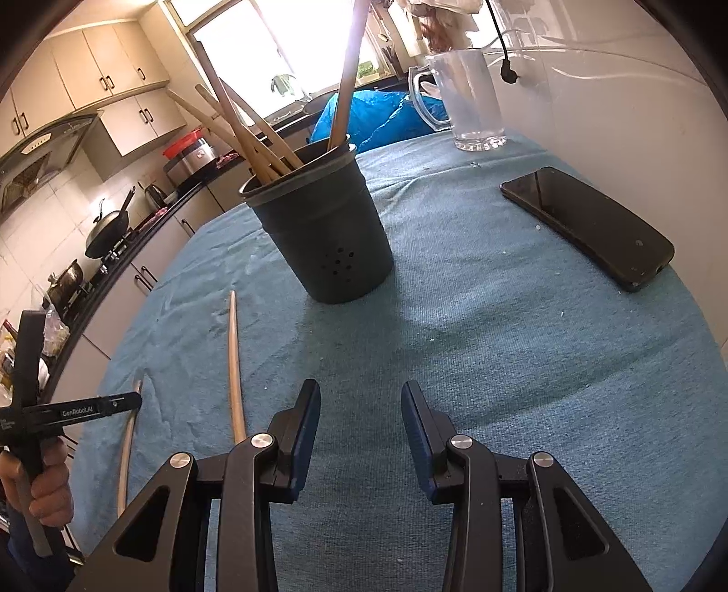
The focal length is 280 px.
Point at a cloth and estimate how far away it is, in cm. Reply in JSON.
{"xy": [517, 340], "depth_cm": 13.0}
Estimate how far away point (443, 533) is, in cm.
8.4
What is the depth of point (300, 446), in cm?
7.9
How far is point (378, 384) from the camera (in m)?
0.146
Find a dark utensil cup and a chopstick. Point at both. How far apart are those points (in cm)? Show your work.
Dark utensil cup: pixel (319, 216), depth ≈ 15.2 cm
Chopstick: pixel (350, 81), depth ≈ 12.3 cm
Gap across the image ≈ 8.4 cm
Depth gap = 15.2 - 12.3 = 2.9 cm
Straight-line distance = sqrt(gap across the image^2 + depth gap^2) = sqrt(8.4^2 + 2.9^2) = 8.9 cm
